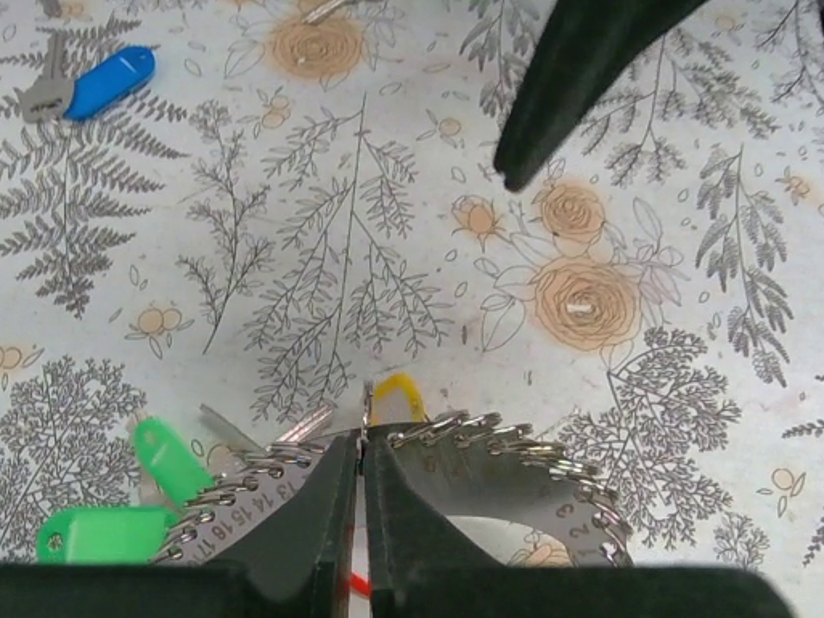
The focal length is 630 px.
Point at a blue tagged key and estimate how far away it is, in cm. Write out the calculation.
Position in the image: (124, 73)
Opposite edges: (69, 105), (153, 55)
Size in the image = √((153 − 69)² + (105 − 55)²) = 98 px
Real size ≈ 4.3 cm
Depth = focal length × real size ÷ size in the image = 630 × 4.3 ÷ 98 = 27.6 cm
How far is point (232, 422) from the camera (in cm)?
22.0
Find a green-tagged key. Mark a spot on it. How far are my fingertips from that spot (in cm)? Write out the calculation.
Where the fingertips would meet: at (357, 449), depth ≈ 14.9 cm
Green-tagged key: at (167, 458), depth ≈ 20.8 cm
Ahead = object depth − fingertip depth = 20.8 − 14.9 = 5.9 cm
Right of the fingertips ≈ -6.5 cm
Down from the fingertips ≈ 1.1 cm
Total distance = √(ahead² + right² + down²) = √(5.9² + (-6.5)² + 1.1²) = 8.8 cm
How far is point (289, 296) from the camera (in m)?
0.24
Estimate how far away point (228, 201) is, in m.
0.26
